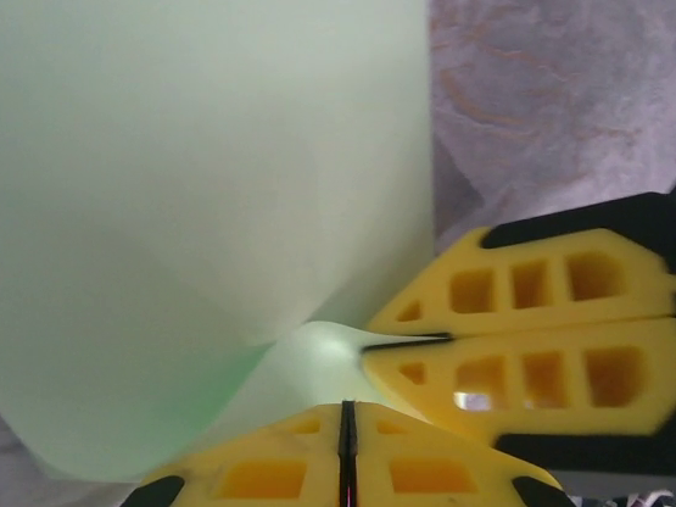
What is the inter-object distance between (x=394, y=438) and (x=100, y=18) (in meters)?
0.07

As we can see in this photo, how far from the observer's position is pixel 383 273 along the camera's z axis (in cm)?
11.8

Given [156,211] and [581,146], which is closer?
[156,211]

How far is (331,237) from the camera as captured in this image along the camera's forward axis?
10.3 cm

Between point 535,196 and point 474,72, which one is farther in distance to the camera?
point 535,196

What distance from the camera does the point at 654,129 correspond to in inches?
8.56

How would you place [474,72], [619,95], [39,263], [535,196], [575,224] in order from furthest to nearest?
[619,95]
[535,196]
[474,72]
[575,224]
[39,263]

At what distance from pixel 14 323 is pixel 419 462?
6.1cm

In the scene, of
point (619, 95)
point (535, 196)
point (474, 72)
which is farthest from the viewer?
point (619, 95)

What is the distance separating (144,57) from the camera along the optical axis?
6.9cm

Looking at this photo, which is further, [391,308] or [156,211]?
[391,308]

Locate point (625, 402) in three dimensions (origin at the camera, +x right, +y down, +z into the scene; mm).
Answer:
(51, 27, 84)

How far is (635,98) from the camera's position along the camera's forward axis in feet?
0.64

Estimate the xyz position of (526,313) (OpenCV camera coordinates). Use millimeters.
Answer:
(38, 12, 95)

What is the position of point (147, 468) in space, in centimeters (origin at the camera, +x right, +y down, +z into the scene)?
(-3.5, 4.0, 8.9)

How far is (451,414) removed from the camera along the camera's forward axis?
9.4 centimetres

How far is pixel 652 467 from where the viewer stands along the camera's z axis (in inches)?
2.95

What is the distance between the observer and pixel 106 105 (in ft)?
0.22

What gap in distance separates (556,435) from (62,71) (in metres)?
0.10

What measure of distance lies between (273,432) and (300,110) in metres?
0.06

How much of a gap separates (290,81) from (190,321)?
4.7 centimetres

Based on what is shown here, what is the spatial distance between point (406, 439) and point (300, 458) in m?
0.02

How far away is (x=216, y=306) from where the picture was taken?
0.09 meters
